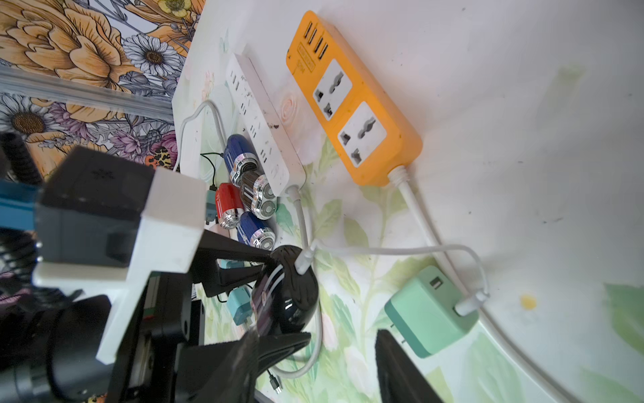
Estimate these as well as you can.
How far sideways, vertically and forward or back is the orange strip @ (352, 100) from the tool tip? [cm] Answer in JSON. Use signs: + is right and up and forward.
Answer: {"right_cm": 2.7, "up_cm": 8.1, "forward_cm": 12.9}
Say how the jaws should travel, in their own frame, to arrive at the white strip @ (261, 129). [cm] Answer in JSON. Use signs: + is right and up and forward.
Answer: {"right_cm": -7.2, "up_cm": 4.6, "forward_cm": 23.5}
